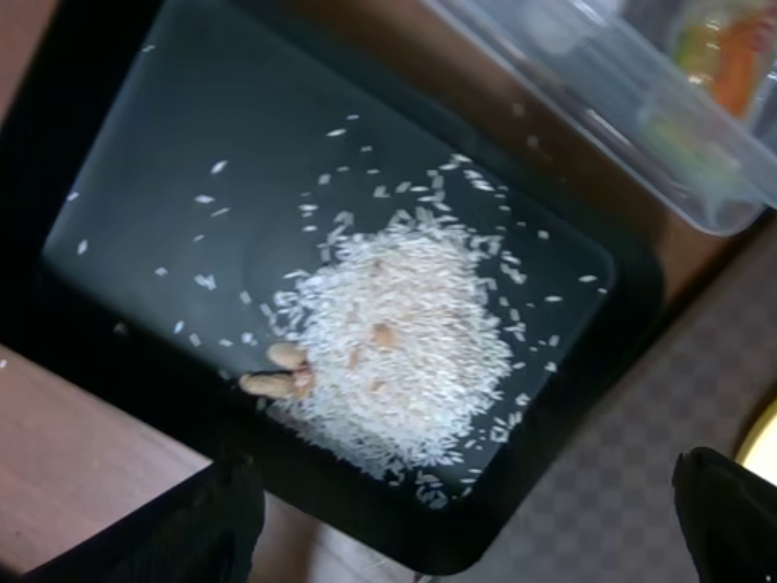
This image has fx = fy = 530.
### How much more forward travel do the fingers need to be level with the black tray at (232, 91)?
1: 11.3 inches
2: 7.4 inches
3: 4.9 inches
2: 7.4 inches

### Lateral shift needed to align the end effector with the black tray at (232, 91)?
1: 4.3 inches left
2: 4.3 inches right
1: 4.3 inches left

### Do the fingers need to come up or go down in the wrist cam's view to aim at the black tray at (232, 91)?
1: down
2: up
2: up

